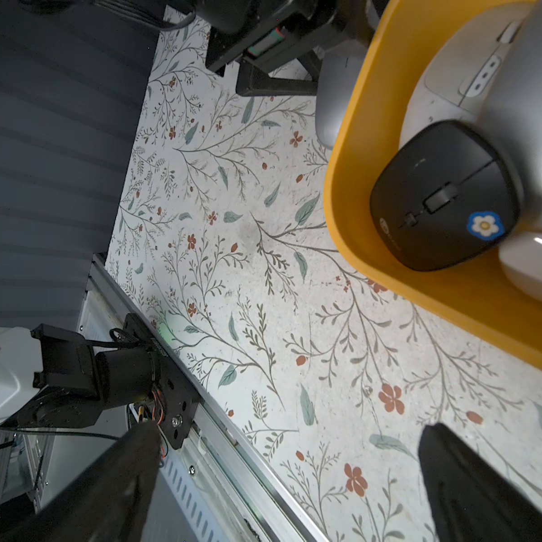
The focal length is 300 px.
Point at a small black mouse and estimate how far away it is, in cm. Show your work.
Location: (446, 194)
Edge pixels: (407, 143), (476, 255)
Span in pixels = sqrt((476 - 407)**2 + (255 - 143)**2) = 132 px
True span ~ 5.5 cm
Distance from the camera = focal length * true span / span in pixels = 300 * 5.5 / 132 = 12.5 cm
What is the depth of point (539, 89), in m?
0.120
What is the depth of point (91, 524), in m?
0.066
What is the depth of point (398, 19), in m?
0.159
